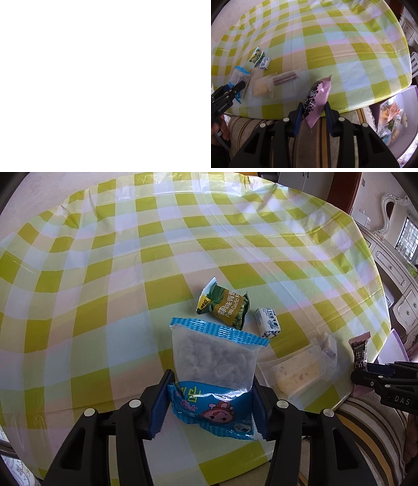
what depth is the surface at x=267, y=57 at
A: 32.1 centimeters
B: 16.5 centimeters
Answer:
B: 16.5 centimeters
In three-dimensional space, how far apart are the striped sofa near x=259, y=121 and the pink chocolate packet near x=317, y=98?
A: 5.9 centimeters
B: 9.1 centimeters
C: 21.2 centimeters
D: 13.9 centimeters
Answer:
D: 13.9 centimeters
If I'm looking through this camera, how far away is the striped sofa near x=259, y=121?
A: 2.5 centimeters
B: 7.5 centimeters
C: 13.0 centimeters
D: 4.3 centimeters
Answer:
C: 13.0 centimeters
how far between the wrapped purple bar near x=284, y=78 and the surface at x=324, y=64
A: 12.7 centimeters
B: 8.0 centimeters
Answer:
B: 8.0 centimeters
